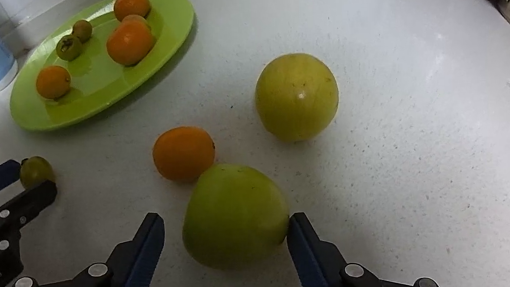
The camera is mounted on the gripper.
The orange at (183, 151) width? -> 1.4 in.
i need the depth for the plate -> 8.7 in.
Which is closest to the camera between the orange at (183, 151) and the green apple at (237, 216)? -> The green apple.
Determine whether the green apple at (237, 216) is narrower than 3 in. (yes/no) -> Yes.
